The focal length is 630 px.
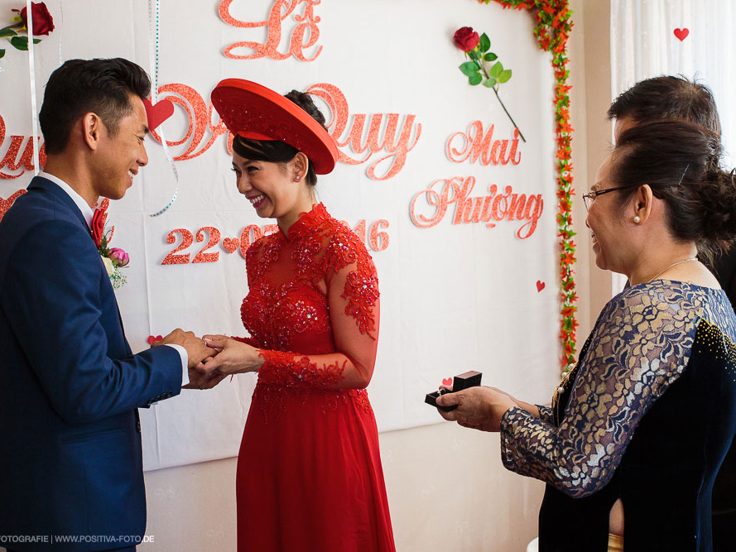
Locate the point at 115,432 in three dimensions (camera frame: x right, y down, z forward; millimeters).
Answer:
(-605, 375, 1504)

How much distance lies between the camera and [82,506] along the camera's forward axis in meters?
1.42

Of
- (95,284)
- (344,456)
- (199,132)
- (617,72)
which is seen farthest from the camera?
(617,72)

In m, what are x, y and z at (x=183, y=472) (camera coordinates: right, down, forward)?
(-0.73, 0.78, 2.50)

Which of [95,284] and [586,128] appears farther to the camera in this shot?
[586,128]

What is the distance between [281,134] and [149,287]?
90 cm

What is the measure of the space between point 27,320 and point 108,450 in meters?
0.37

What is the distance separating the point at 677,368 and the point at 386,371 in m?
1.77

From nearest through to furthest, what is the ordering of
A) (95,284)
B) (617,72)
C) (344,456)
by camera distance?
(95,284) → (344,456) → (617,72)

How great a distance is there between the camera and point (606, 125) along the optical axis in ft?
10.3

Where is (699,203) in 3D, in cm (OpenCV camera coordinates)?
(63, -14, 121)

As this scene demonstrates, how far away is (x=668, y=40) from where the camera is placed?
2711 mm

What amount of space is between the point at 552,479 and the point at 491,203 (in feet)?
6.56

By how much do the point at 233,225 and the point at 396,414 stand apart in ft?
3.63

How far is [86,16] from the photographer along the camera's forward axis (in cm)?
224

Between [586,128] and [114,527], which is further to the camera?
[586,128]

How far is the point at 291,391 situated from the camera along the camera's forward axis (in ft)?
6.11

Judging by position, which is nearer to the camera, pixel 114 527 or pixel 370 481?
pixel 114 527

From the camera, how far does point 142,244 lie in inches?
92.7

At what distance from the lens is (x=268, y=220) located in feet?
8.45

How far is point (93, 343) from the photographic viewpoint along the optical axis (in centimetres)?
136

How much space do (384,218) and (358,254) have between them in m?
0.99

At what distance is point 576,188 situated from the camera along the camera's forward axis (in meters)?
3.29
